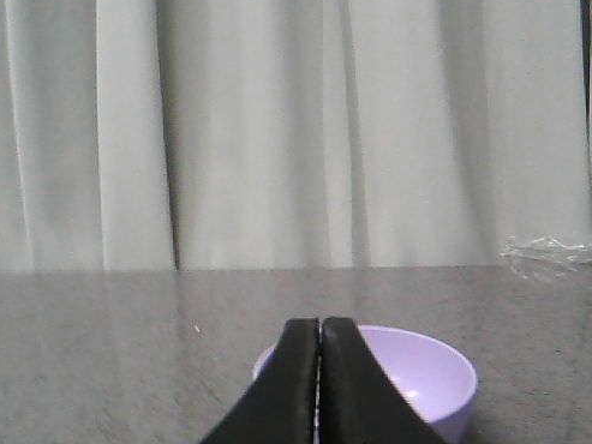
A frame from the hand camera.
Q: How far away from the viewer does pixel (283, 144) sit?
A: Roughly 30.7 in
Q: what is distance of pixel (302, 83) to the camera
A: Roughly 30.2 in
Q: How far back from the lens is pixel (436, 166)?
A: Roughly 30.4 in
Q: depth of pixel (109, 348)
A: Roughly 22.0 in
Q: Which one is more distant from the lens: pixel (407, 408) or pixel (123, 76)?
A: Pixel (123, 76)
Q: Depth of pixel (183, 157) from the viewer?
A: Roughly 31.3 in
